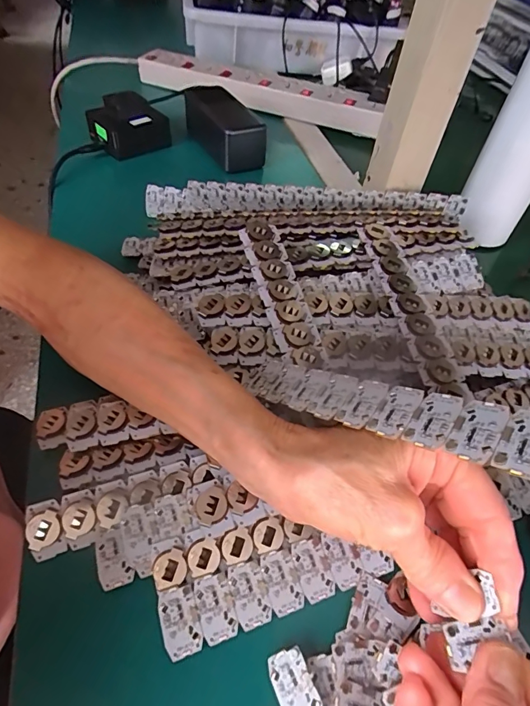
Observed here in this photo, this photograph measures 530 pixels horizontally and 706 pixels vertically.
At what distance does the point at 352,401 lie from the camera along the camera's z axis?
8.39 inches

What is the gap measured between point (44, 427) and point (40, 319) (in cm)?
7.0

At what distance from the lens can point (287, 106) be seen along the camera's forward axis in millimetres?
591

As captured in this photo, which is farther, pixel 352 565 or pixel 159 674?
pixel 352 565

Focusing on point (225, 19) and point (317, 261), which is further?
point (225, 19)

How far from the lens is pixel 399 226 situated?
357 mm

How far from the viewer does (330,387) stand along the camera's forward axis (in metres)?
0.229

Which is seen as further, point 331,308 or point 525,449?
point 331,308

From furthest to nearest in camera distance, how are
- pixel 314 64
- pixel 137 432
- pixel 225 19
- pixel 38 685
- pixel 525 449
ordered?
pixel 314 64 > pixel 225 19 > pixel 137 432 > pixel 38 685 > pixel 525 449

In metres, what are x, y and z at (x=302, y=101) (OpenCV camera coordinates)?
(0.051, -0.347, 0.583)

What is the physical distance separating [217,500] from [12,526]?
23.3 centimetres

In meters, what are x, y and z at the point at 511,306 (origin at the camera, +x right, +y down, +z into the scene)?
(0.191, -0.036, 0.327)

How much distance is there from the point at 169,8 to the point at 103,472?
122.2cm

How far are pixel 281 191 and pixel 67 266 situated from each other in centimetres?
20.6

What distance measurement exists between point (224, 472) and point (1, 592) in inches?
9.09

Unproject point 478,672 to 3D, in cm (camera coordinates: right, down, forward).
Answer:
(8.5, 12.8, 16.9)

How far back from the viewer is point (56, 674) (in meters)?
0.205

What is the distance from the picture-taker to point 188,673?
0.671ft

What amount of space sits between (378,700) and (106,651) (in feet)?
0.434

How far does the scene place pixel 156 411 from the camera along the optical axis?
0.794 feet

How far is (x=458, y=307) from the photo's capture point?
31.5cm

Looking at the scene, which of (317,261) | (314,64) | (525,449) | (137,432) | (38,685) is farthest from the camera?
(314,64)

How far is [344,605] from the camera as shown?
0.224 metres
